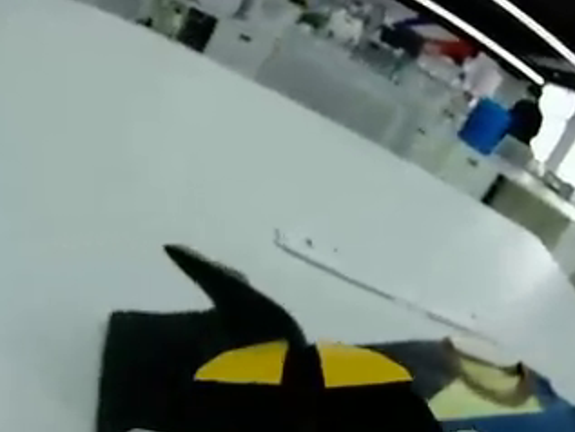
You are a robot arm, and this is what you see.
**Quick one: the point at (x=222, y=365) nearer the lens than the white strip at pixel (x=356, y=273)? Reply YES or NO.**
YES.

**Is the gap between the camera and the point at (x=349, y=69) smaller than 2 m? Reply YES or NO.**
YES.

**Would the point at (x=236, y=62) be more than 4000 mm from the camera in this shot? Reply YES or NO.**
NO.

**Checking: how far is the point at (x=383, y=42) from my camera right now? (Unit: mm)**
Maybe 5624 mm.

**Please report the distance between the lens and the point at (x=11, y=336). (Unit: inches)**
I'd estimate 6.6 in.

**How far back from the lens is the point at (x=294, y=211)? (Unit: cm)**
Looks like 45.1 cm.

